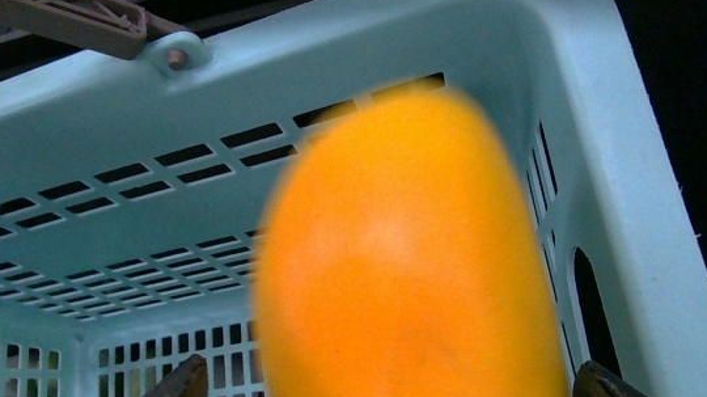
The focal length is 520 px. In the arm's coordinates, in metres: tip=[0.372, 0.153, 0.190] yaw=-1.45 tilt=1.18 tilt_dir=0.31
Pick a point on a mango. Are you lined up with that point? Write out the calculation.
Mango: at (411, 359)
Going straight down, the gripper lands at: (386, 377)
Error right in the picture ≈ 0.008 m
Error up in the picture ≈ -0.002 m
Picture right, in the arm's axes = (cos(yaw), sin(yaw)) = (cos(-1.45), sin(-1.45)) = (0.121, -0.993)
Picture up, in the arm's axes = (-sin(yaw), cos(yaw)) = (0.993, 0.121)
Move = error right × picture right + error up × picture up = 0.008 × (0.121, -0.993) + (-0.002) × (0.993, 0.121) = (-0.001, -0.008) m
Goal = tip + move = (0.372, 0.153) + (-0.001, -0.008) = (0.371, 0.145) m
Distance to move = √((-0.001)² + (-0.008)²) = 0.008 m
Lined up (within 0.02 m)? 0.008 < 0.02, so yes
